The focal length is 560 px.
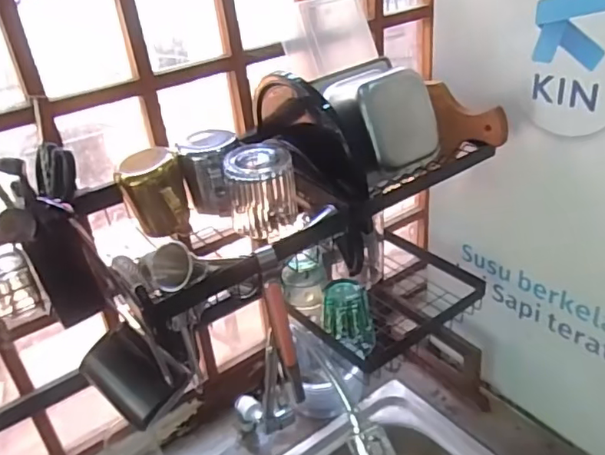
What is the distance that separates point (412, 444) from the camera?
0.987m

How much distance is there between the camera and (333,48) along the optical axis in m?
0.772

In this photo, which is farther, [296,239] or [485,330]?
[485,330]

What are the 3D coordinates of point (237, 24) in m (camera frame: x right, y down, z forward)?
(-0.090, -0.281, 0.769)

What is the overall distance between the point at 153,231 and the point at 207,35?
27.5 centimetres

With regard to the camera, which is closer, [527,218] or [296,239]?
[296,239]

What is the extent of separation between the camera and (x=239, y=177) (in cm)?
64.8

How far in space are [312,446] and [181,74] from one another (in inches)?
25.33

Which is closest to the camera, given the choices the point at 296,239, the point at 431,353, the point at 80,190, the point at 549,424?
the point at 296,239

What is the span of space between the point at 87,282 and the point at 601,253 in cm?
66.2

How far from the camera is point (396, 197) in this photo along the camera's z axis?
67.2cm

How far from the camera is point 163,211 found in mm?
698

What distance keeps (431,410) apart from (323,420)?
7.56 inches

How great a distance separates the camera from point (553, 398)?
0.903 metres

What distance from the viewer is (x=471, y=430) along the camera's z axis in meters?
0.932

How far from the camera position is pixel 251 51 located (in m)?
0.793

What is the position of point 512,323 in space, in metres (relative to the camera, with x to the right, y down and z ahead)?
(0.344, 0.158, 0.912)

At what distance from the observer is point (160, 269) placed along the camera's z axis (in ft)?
1.655

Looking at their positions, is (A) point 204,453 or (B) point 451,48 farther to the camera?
(A) point 204,453

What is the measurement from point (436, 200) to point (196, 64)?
465 millimetres

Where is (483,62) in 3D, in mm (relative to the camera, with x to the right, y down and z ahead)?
(255, -232, 785)

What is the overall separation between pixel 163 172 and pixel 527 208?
522 mm

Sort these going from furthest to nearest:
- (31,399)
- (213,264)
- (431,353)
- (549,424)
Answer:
(431,353) > (549,424) > (31,399) > (213,264)
